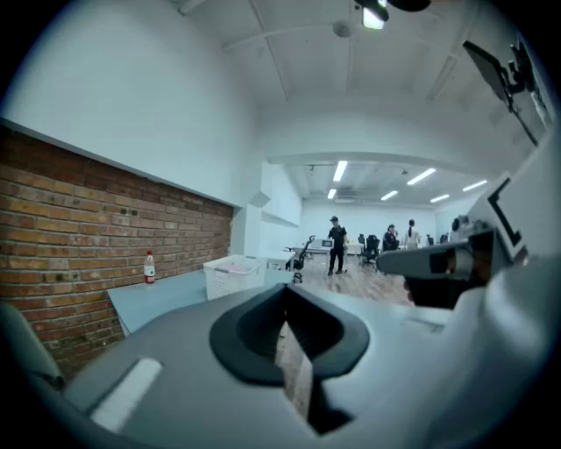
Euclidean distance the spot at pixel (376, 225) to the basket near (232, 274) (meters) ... 6.4
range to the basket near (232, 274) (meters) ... 0.6
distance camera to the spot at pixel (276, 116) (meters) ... 1.7
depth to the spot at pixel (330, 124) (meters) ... 1.5
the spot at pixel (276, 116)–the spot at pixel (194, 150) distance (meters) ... 1.5
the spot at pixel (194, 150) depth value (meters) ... 0.8
